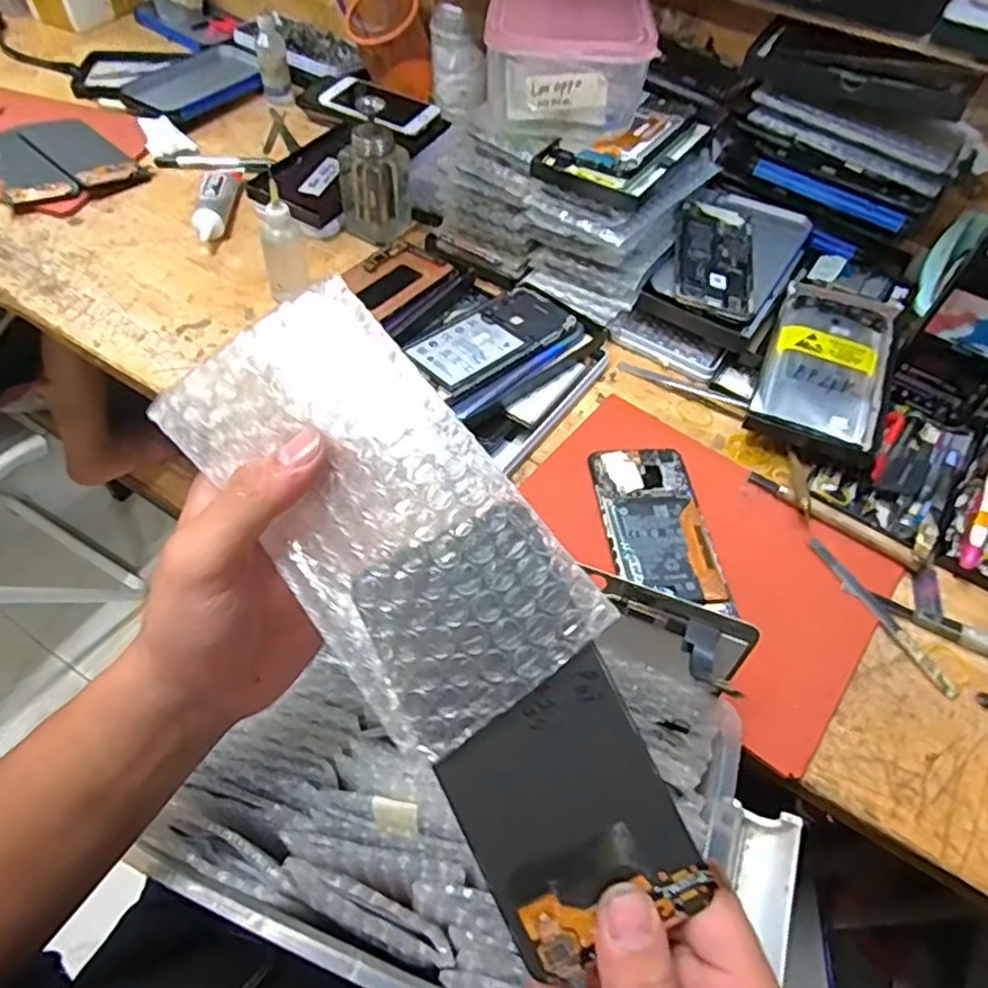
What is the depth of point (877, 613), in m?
0.456
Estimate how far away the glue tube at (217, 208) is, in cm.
68.0
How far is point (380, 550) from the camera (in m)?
0.238
